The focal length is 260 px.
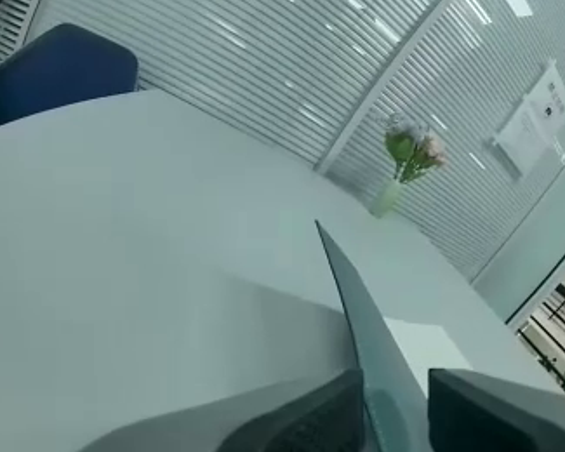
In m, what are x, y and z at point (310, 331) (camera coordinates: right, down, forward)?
(0.022, 0.100, 0.243)

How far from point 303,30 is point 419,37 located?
36.6 cm

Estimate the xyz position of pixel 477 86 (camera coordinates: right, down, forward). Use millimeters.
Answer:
(659, -545, 710)

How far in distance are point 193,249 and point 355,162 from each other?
724mm

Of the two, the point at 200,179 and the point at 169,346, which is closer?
the point at 169,346

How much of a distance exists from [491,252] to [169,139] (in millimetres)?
1459

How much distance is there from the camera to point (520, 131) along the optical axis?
0.762 m

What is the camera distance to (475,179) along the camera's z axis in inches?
34.98

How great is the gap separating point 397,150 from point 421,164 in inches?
3.41

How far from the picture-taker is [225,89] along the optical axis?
76.7 centimetres

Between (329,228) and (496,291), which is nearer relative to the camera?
(329,228)

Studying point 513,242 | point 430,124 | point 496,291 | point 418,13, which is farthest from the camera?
point 496,291

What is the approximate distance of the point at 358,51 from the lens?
70.2 centimetres

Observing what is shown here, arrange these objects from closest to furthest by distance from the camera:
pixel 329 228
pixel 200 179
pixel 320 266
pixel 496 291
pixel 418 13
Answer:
pixel 320 266 → pixel 200 179 → pixel 329 228 → pixel 418 13 → pixel 496 291

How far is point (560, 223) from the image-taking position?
42.14 inches

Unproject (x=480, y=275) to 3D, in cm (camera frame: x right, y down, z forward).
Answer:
(107.8, 28.2, 114.6)

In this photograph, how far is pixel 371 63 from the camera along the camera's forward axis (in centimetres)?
71.7

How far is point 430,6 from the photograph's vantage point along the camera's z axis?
60.8 centimetres

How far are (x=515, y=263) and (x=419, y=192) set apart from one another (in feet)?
3.490

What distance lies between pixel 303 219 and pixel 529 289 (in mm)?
2087

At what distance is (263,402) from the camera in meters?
0.077

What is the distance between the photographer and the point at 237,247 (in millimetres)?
311
